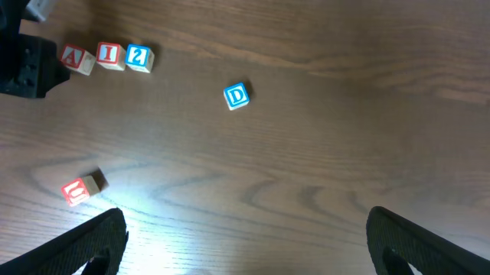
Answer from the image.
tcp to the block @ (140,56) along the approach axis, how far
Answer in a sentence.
The approach-axis offset between the TCP and the block @ (140,56) is 11.6 inches.
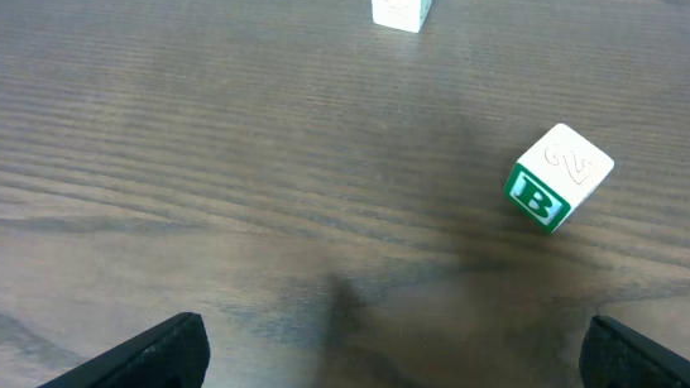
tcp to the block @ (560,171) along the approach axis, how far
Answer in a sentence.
The approach-axis offset between the TCP and the block @ (560,171) is 3.4 inches.
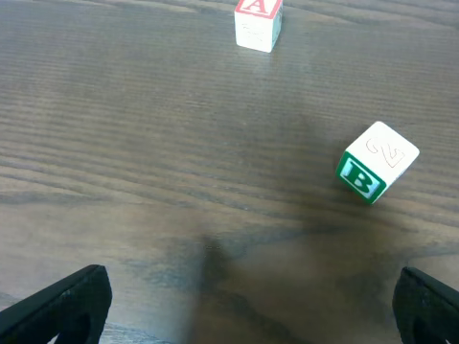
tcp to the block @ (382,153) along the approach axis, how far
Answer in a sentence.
The approach-axis offset between the TCP and the block @ (382,153) is 3.5 inches.
